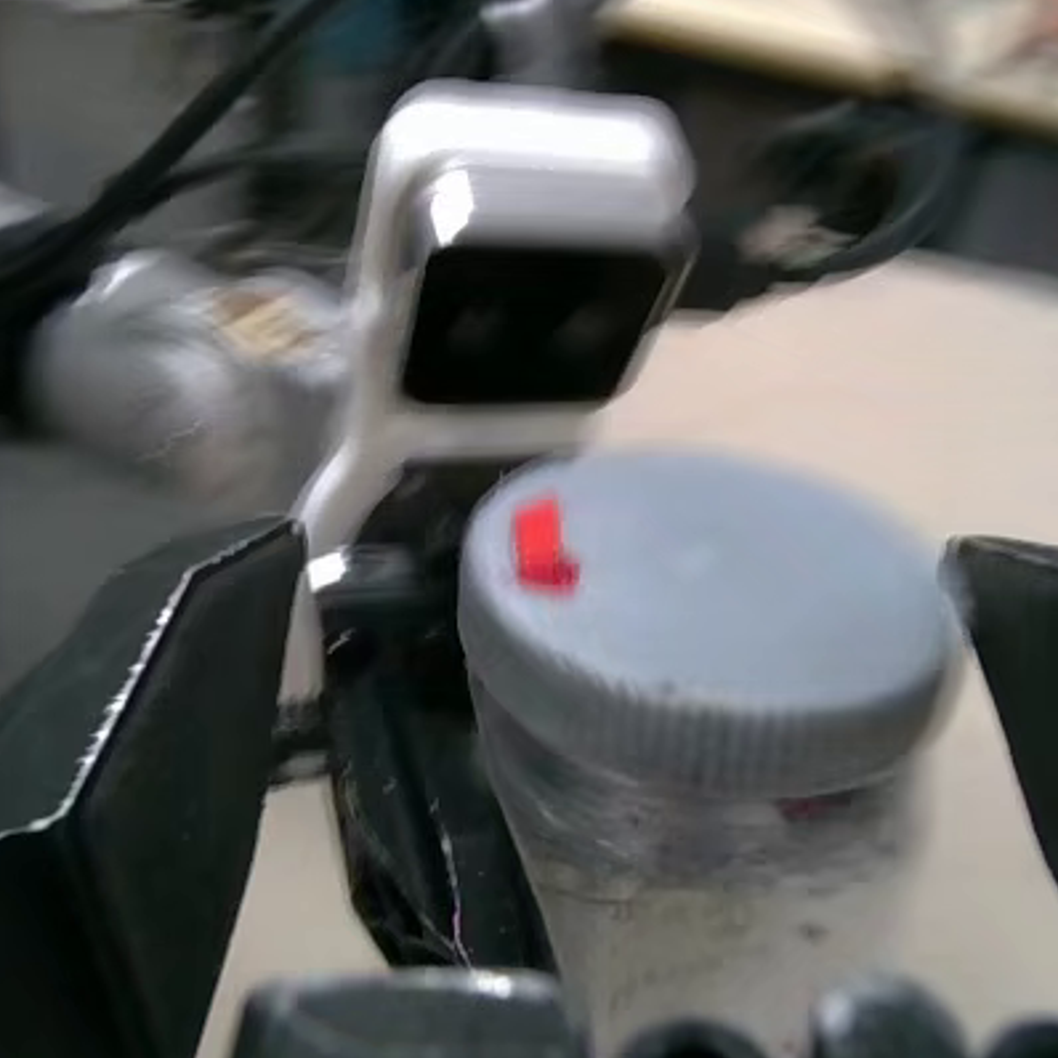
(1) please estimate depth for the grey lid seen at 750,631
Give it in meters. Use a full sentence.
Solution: From where the picture was taken, the grey lid seen at 750,631 is about 0.095 meters away.
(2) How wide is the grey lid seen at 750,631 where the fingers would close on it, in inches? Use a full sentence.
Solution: The physical width of the grey lid seen at 750,631 comes out to 1.8 inches.
